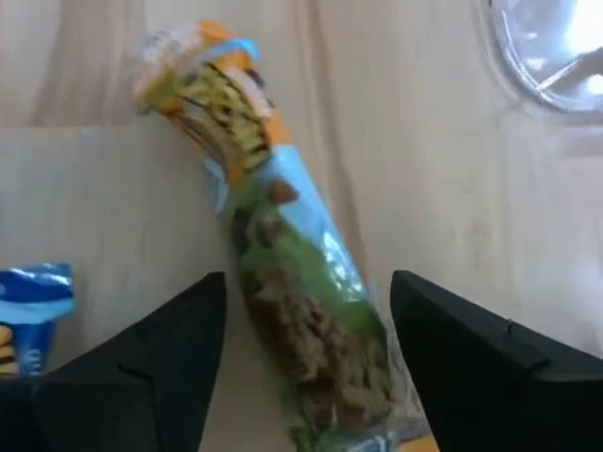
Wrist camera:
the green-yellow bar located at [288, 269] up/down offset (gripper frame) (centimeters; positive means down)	-1.3
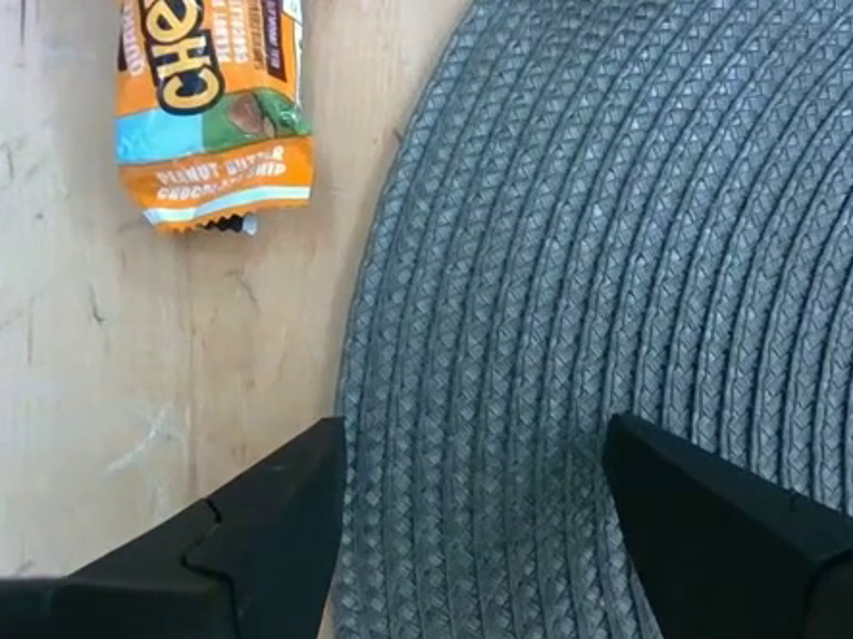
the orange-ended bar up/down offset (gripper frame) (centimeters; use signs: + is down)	-5.4
